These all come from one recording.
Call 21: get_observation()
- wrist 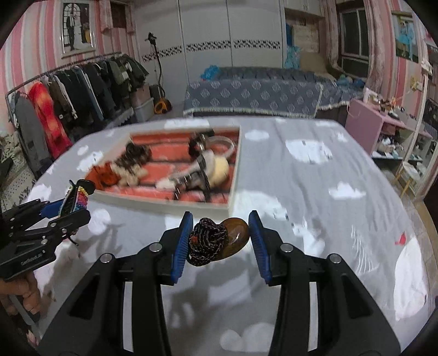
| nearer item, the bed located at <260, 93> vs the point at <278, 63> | The bed located at <260, 93> |
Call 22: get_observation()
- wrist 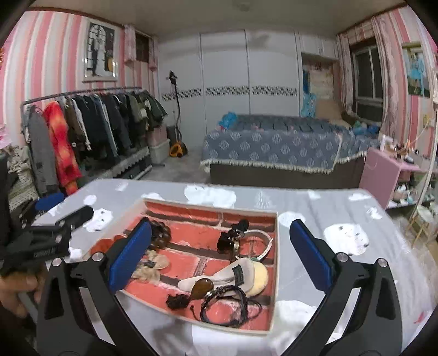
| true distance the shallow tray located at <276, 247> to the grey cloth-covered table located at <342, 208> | 0.23 m |
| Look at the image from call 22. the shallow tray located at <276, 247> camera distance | 0.25 m |
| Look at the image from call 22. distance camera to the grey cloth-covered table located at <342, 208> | 0.33 m |
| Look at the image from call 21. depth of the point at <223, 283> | 0.16 m |
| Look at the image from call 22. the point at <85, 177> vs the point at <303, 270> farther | The point at <85, 177> |
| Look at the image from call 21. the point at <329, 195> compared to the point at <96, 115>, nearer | The point at <329, 195> |
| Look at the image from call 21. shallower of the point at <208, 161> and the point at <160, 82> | The point at <208, 161> |
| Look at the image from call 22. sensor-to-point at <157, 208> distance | 0.40 m |
